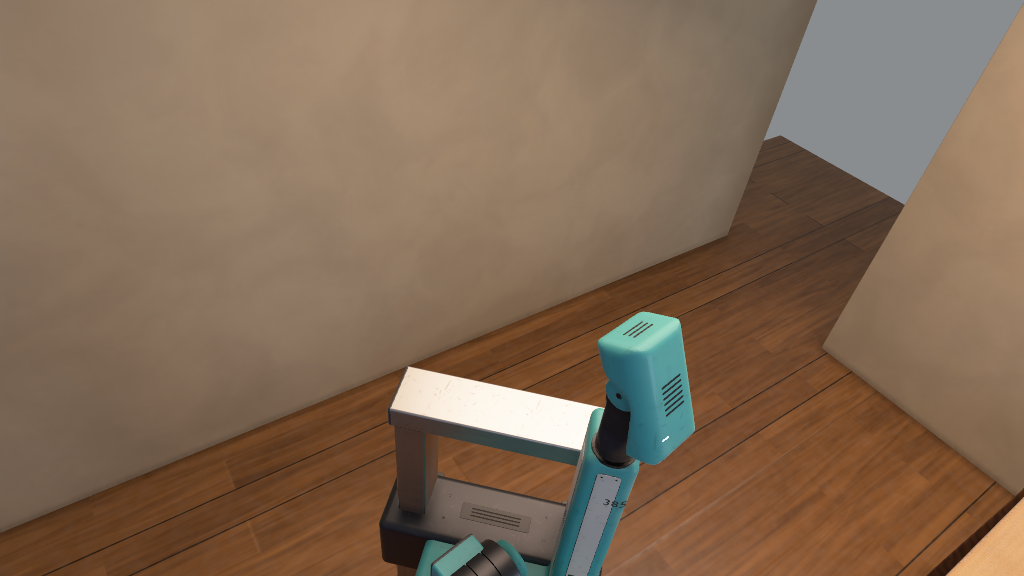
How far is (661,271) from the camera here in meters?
3.590

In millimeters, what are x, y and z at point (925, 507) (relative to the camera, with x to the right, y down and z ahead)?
(1658, 880, 2601)

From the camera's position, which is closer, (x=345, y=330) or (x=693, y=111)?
(x=345, y=330)

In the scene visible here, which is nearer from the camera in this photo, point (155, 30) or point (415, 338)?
point (155, 30)

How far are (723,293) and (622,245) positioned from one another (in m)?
0.649

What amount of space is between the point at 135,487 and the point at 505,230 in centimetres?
169.9

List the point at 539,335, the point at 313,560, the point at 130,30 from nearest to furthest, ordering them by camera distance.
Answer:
1. the point at 130,30
2. the point at 313,560
3. the point at 539,335

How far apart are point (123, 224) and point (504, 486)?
5.170 ft

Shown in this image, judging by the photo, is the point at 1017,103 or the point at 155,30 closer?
the point at 155,30

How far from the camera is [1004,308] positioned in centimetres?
248.6

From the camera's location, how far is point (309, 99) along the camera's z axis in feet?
6.225

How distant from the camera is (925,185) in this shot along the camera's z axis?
8.480 ft

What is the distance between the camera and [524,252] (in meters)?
2.898

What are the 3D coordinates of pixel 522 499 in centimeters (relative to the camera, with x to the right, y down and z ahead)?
(2.3, 45.9, 140.9)

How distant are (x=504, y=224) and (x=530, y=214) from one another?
0.133m

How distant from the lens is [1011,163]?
2318 mm

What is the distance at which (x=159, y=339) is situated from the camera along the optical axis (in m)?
2.097

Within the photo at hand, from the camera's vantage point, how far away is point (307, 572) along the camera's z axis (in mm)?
2193

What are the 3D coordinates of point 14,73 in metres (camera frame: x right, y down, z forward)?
(-1.123, -0.484, 1.465)

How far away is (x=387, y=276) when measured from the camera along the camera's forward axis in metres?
2.506

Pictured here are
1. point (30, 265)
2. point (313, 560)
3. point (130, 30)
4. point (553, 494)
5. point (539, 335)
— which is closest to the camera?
point (130, 30)

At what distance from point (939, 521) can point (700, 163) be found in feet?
6.093

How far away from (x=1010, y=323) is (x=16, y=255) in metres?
3.309
